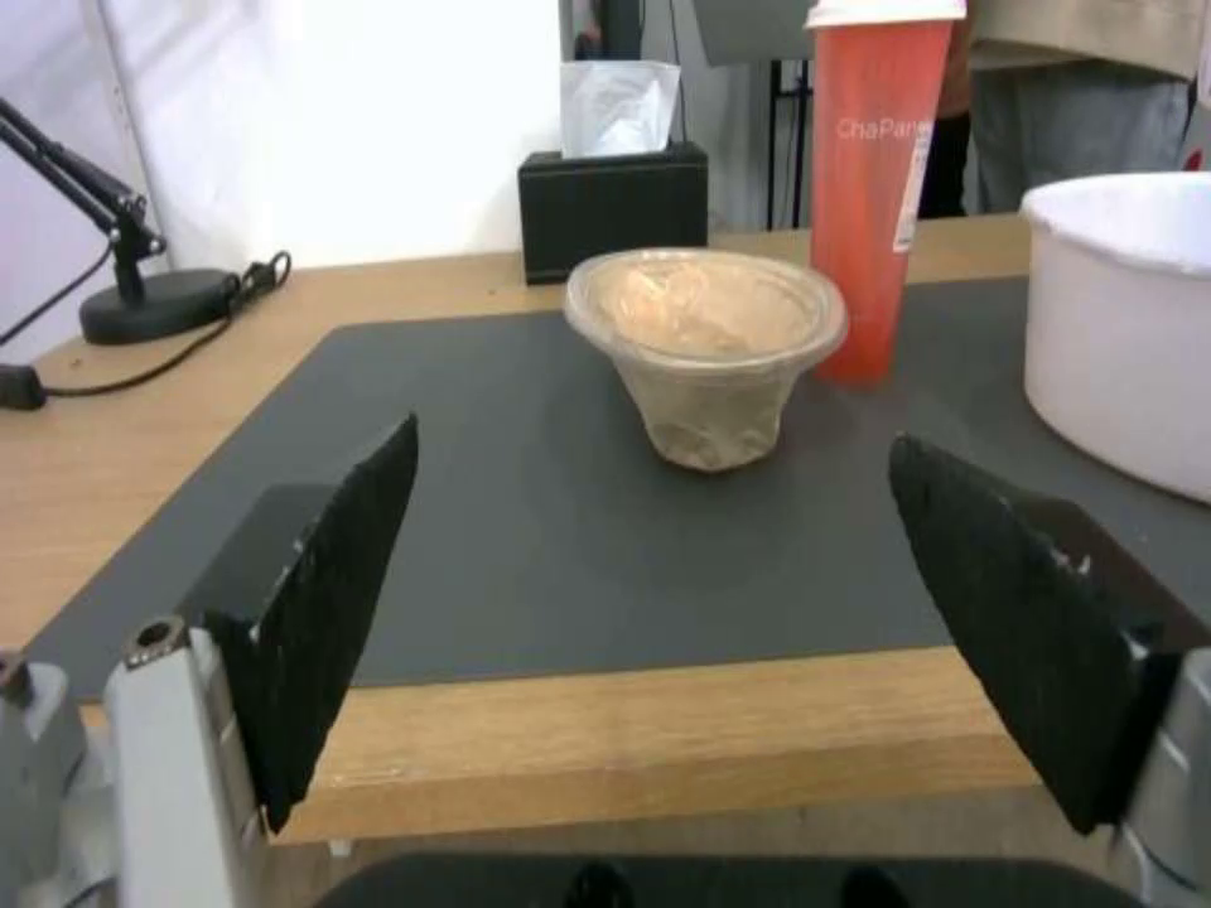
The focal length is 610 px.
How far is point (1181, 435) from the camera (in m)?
0.287
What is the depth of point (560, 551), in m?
0.302
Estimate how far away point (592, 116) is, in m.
0.644
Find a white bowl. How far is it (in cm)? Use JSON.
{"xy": [708, 332], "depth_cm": 42.4}
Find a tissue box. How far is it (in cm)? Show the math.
Pixel: (587, 206)
Opposite edges: (522, 219), (707, 206)
Apparent size = √((707 − 522)² + (219 − 206)²) = 185 px
True size ≈ 19.2 cm
Depth = focal length × true size / apparent size = 610 × 19.2 / 185 = 63.3 cm
